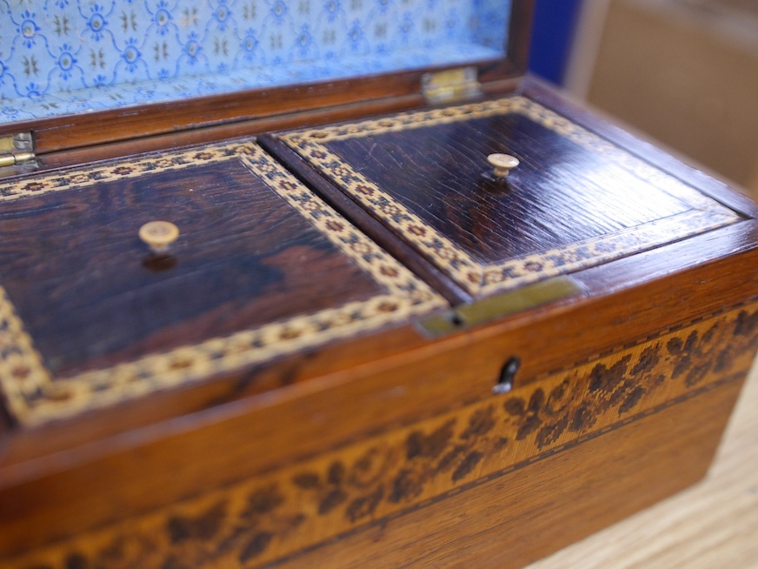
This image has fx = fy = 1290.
Query: Distance from camera: which is greater, the inner compartment lid at (x=142, y=299) or the rectangular compartment lid at (x=513, y=210)?
a. the rectangular compartment lid
b. the inner compartment lid
Result: a. the rectangular compartment lid
